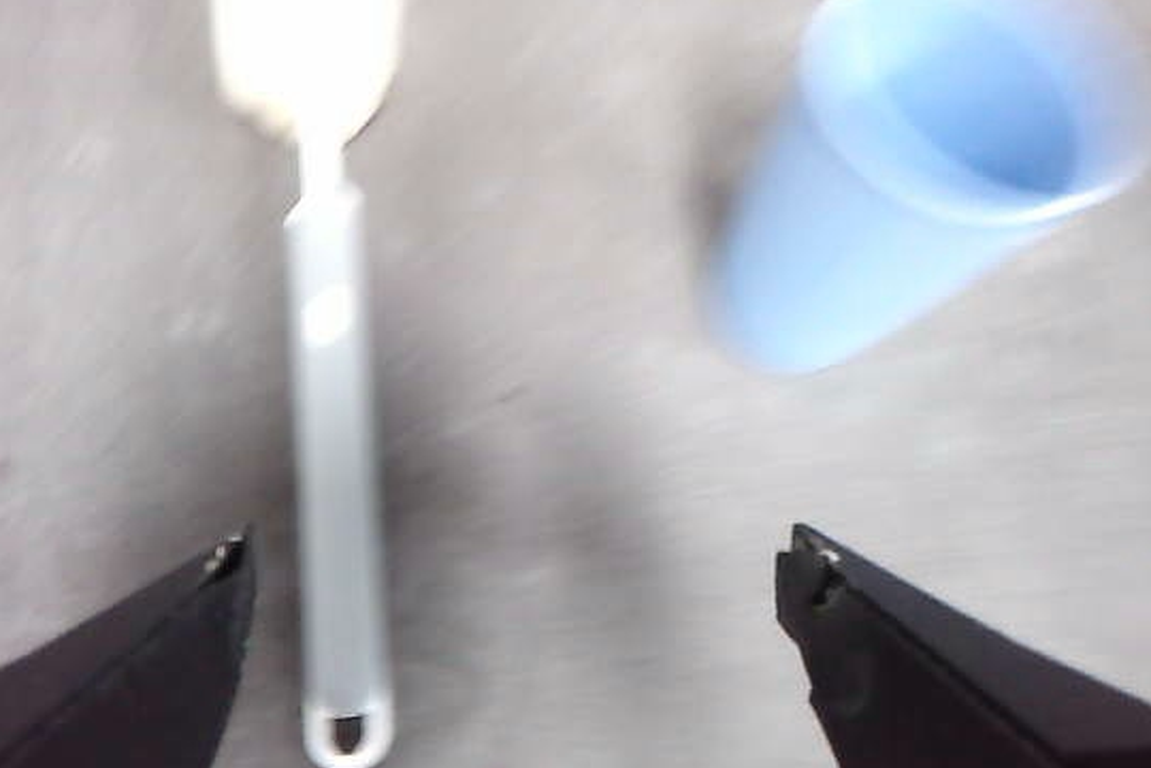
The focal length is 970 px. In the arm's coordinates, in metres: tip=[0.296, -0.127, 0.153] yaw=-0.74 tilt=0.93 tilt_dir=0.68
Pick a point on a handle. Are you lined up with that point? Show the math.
Handle: at (346, 707)
Spot straight below the gripper: (419, 752)
Gap right in the image ≈ -0.020 m
Gap up in the image ≈ 0.010 m
Image right, in the arm's axes = (cos(yaw), sin(yaw)) = (cos(-0.74), sin(-0.74)) = (0.738, -0.674)
Image up, in the arm's axes = (-sin(yaw), cos(yaw)) = (0.674, 0.738)
Move = gap right × image right + gap up × image up = -0.020 × (0.738, -0.674) + 0.010 × (0.674, 0.738) = (-0.008, 0.021) m
Target = tip + move = (0.296, -0.127) + (-0.008, 0.021) = (0.288, -0.106) m
Distance to move = √((-0.008)² + 0.021²) = 0.022 m
Lined up (within 0.02 m)? 0.022 ≥ 0.02, so no
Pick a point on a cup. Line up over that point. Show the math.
Cup: at (970, 103)
Spot straight below the gripper: (419, 752)
Gap right in the image ≈ 0.141 m
Gap up in the image ≈ 0.164 m
Image right, in the arm's axes = (cos(yaw), sin(yaw)) = (cos(-0.74), sin(-0.74)) = (0.738, -0.674)
Image up, in the arm's axes = (-sin(yaw), cos(yaw)) = (0.674, 0.738)
Move = gap right × image right + gap up × image up = 0.141 × (0.738, -0.674) + 0.164 × (0.674, 0.738) = (0.215, 0.026) m
Target = tip + move = (0.296, -0.127) + (0.215, 0.026) = (0.511, -0.101) m
Distance to move = √(0.215² + 0.026²) = 0.217 m
Already lined up (within 0.02 m)? 0.217 ≥ 0.02, so no
